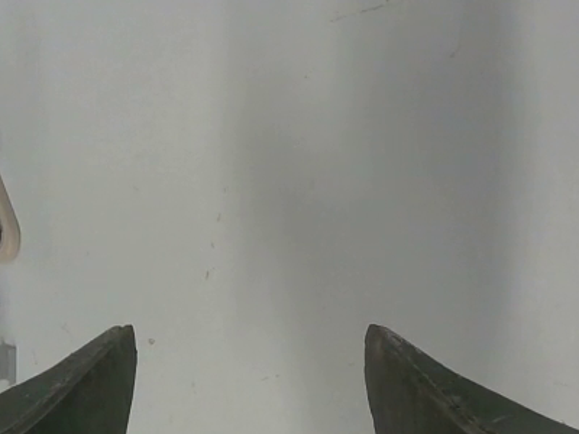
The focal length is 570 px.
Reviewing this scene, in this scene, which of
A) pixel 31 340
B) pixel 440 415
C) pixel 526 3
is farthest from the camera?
pixel 31 340

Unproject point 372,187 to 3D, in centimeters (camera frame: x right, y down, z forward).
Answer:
(3.5, -1.2, 24.8)

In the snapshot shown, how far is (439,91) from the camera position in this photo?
234 millimetres

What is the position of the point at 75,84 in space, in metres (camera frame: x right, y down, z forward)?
(-0.123, -0.076, 0.326)

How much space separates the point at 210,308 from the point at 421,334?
109mm

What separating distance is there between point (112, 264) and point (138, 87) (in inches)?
3.93

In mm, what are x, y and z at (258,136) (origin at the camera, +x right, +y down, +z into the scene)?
(-15, -37, 272)

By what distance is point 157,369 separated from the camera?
0.31 meters

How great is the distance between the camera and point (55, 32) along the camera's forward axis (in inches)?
13.06

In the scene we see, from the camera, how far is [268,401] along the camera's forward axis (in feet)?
0.92

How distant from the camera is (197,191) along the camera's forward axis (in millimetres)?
290

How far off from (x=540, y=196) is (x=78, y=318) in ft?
0.86

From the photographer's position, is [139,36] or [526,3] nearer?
[526,3]

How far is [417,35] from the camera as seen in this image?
237mm

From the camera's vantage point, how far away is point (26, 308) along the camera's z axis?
360 millimetres

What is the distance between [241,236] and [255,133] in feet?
0.16

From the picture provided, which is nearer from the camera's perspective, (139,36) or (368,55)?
(368,55)

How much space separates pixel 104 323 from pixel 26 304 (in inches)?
2.82

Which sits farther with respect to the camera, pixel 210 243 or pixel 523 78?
pixel 210 243

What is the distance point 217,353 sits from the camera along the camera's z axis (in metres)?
0.29

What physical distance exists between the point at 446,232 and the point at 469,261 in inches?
0.58

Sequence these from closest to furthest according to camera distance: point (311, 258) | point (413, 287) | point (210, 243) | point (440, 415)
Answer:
1. point (440, 415)
2. point (413, 287)
3. point (311, 258)
4. point (210, 243)

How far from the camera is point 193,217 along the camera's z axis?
293 millimetres
